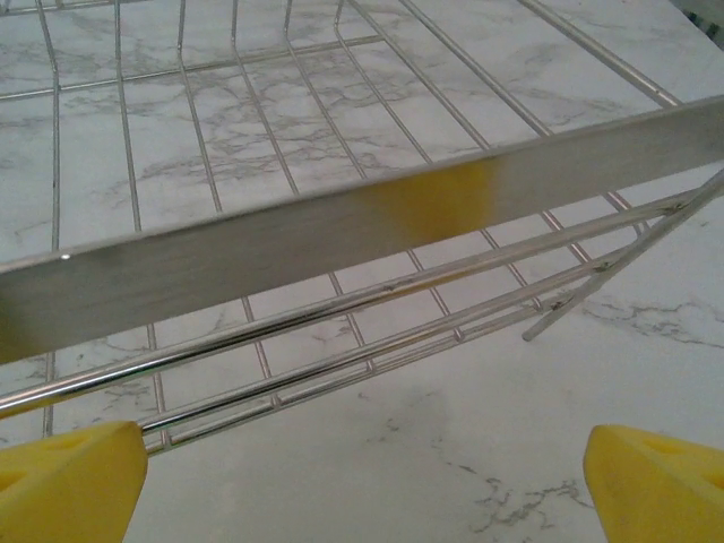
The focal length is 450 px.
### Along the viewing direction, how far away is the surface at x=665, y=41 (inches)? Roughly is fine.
13 inches

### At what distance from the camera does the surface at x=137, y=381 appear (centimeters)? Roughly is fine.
15 centimeters

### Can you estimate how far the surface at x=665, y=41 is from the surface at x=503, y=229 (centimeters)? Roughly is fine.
26 centimeters

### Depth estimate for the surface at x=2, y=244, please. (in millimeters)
192 millimeters

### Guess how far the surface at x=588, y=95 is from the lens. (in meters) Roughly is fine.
0.28 meters

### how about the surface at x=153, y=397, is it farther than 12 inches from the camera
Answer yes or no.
no

